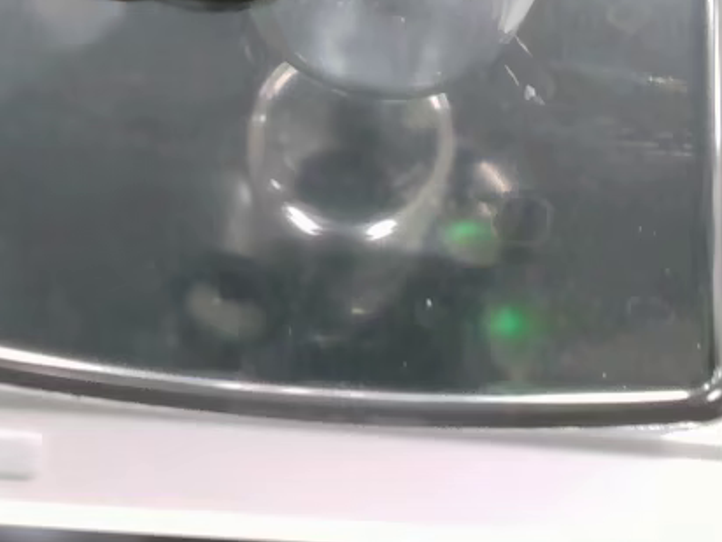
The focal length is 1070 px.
the spot at pixel (538, 393) distance from lens	204 mm.
the spot at pixel (551, 100) distance from lens	221 mm.
the spot at pixel (445, 283) distance from lens	210 mm.
the spot at pixel (281, 109) depth value	216 mm.
